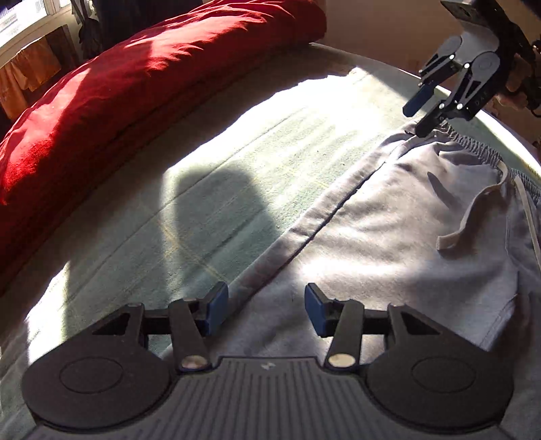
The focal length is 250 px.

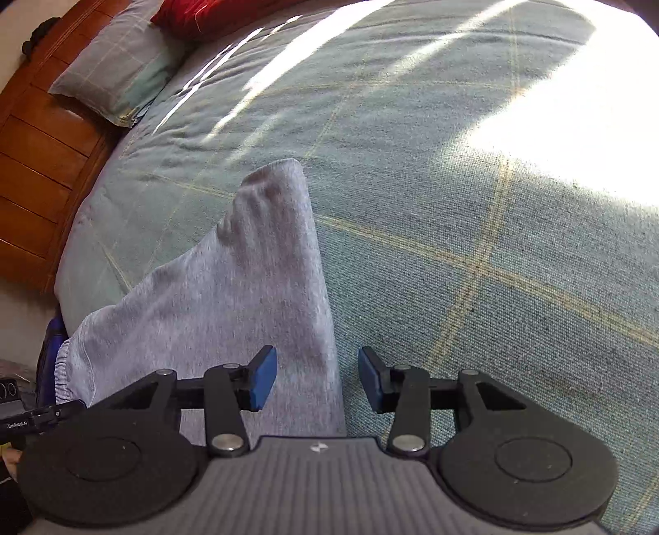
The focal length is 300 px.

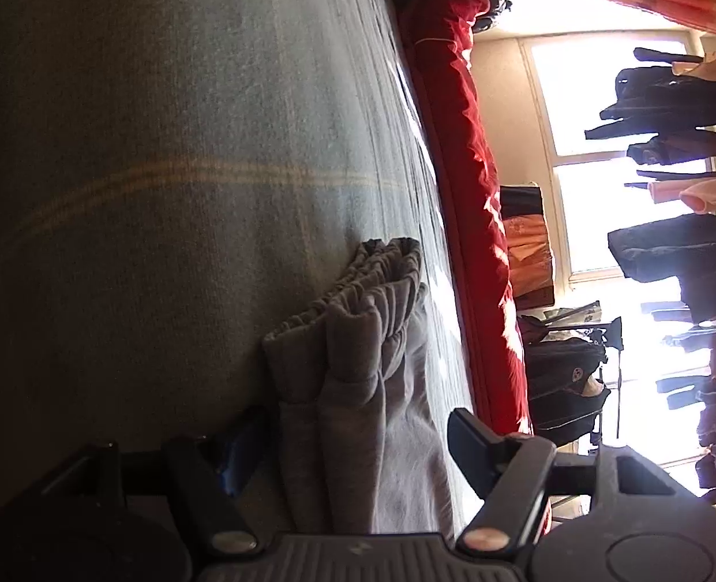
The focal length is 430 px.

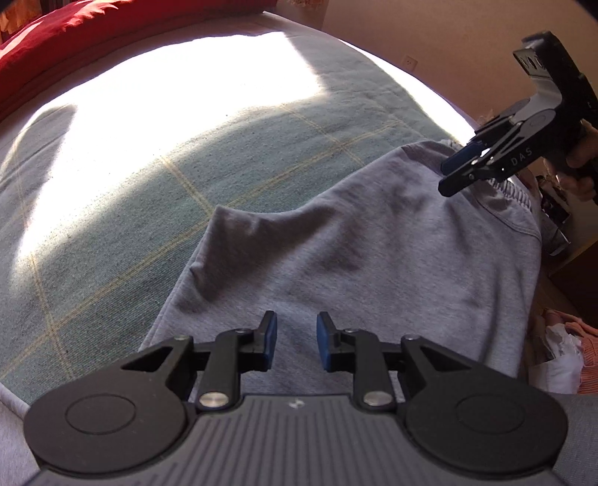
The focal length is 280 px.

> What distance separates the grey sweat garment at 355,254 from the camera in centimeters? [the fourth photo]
The grey sweat garment at 355,254 sits about 20.5 cm away.
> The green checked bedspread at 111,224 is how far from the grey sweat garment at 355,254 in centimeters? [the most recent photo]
19.8 cm
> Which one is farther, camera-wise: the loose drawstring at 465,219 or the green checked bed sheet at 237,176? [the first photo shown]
The green checked bed sheet is the more distant one.
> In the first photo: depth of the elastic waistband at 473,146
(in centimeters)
It's roughly 30.5 cm from the lens.
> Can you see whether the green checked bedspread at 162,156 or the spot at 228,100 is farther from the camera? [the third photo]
The spot at 228,100 is further away.
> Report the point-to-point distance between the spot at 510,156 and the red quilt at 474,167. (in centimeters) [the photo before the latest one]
My estimate is 166.1 cm.
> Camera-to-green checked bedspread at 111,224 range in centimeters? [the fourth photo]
It's roughly 19.3 cm from the lens.
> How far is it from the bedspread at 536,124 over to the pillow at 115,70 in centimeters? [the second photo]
They're about 108.1 cm apart.
